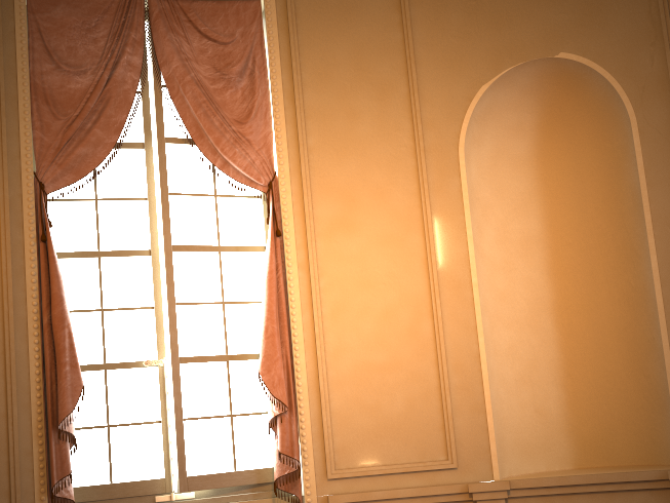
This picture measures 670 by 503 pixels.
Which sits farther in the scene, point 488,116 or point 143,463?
point 488,116

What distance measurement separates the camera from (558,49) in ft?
16.5

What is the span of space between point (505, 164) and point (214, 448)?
7.67 feet

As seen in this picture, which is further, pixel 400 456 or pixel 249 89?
pixel 249 89

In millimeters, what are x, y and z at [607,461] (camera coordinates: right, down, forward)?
(1528, 1174, 5031)

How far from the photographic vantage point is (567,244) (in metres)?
5.29

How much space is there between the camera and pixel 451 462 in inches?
189

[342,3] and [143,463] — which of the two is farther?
[342,3]

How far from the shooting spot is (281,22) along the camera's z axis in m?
5.32

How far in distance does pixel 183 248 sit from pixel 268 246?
18.9 inches

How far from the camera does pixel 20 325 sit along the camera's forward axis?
4560mm

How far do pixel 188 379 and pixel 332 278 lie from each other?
0.96 meters

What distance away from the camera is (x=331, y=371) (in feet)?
16.2

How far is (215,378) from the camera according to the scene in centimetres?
500

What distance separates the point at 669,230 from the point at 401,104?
5.30 ft

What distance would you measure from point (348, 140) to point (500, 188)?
94cm

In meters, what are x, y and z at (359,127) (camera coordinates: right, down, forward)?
(0.14, -0.70, 5.20)

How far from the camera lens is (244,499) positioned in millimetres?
4948

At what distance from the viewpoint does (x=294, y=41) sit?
528 centimetres

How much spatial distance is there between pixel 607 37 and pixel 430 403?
2181 millimetres

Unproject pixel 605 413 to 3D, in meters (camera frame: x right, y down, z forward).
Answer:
(1.52, 0.91, 5.07)
